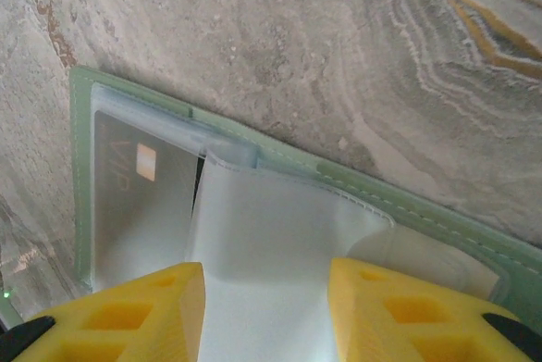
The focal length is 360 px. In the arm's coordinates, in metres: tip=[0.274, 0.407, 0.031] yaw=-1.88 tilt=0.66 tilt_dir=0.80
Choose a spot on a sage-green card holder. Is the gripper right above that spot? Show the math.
Sage-green card holder: at (499, 268)
Going straight down, the gripper lands at: (286, 262)
Gap right in the picture ≈ 0.049 m
Gap up in the picture ≈ 0.010 m
Picture right, in the arm's axes = (cos(yaw), sin(yaw)) = (cos(-1.88), sin(-1.88)) = (-0.304, -0.953)
Picture up, in the arm's axes = (-sin(yaw), cos(yaw)) = (0.953, -0.304)
Move = gap right × picture right + gap up × picture up = 0.049 × (-0.304, -0.953) + 0.010 × (0.953, -0.304) = (-0.005, -0.050) m
New position = tip + move = (0.274, 0.407) + (-0.005, -0.050) = (0.269, 0.357) m
Distance to move = √((-0.005)² + (-0.050)²) = 0.050 m
Lined up (within 0.02 m)? 0.050 ≥ 0.02, so no
